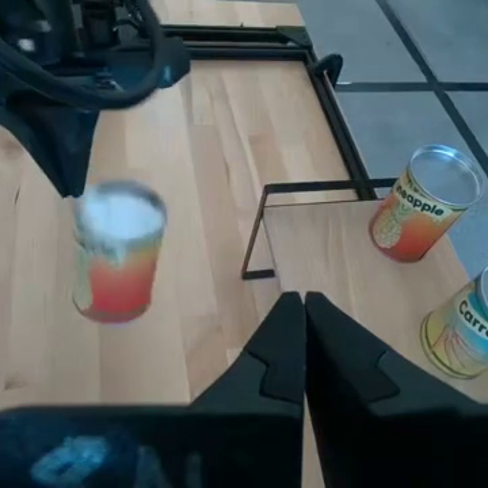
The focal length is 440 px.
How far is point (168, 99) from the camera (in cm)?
72.7
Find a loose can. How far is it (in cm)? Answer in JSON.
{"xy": [117, 258], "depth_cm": 30.5}
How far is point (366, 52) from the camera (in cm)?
235.1
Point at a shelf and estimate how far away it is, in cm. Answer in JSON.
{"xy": [320, 236], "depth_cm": 44.4}
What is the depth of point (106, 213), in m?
0.304
